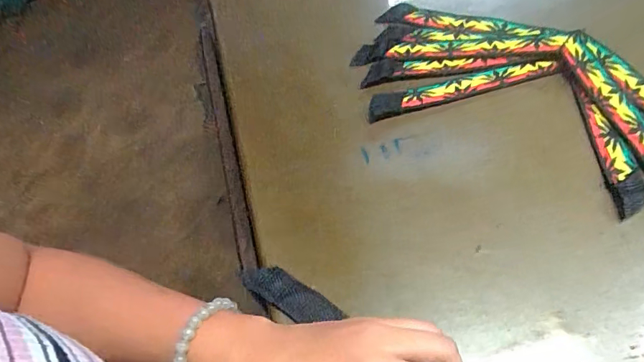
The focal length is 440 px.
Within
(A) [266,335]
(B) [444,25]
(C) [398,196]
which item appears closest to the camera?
(A) [266,335]

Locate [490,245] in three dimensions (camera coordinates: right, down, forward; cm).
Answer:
(12.5, 4.7, 31.3)

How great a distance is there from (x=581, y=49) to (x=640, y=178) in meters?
0.139

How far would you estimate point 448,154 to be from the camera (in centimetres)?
36.1

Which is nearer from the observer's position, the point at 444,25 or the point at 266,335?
the point at 266,335

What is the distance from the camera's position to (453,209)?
0.331 meters

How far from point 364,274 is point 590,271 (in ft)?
0.525

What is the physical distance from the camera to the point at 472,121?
38.0cm

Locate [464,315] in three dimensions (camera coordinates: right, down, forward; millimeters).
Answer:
(98, 91, 290)

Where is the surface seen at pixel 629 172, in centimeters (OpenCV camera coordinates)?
(24.3, -0.7, 32.8)

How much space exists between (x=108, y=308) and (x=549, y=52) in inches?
16.54

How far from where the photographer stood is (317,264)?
13.14 inches

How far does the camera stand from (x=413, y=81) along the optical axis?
420 millimetres

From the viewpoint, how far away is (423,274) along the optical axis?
0.312 meters

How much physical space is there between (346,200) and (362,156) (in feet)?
0.151

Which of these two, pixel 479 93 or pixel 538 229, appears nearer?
pixel 538 229

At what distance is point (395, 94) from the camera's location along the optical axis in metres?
0.413

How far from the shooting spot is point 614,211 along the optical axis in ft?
1.034

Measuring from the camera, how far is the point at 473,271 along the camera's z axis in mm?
306

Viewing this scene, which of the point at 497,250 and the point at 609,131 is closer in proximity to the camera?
the point at 497,250

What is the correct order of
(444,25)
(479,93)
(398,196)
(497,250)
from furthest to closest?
1. (444,25)
2. (479,93)
3. (398,196)
4. (497,250)

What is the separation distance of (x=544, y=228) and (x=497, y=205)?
1.46 inches

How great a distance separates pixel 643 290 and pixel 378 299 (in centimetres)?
18.1
